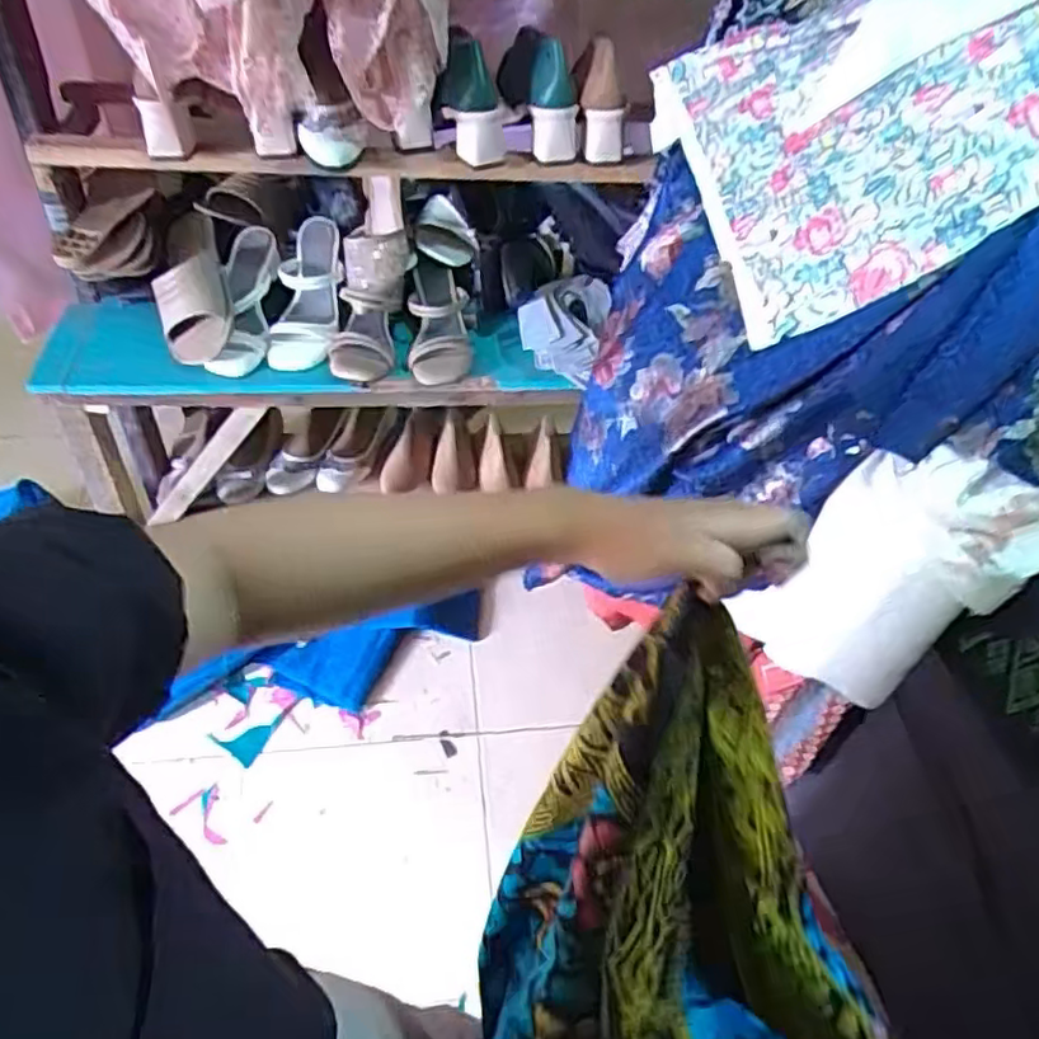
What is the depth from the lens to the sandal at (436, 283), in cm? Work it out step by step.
Opposite edges: (444, 195), (435, 387)
True size parallel to the image plane ≈ 27.4 cm
Apparent size = √((444 - 435)² + (387 - 195)²) = 192 px
Focal length ≈ 790 px
Distance from the camera = focal length × true size / apparent size = 790 × 27.4 / 192 = 112.7 cm
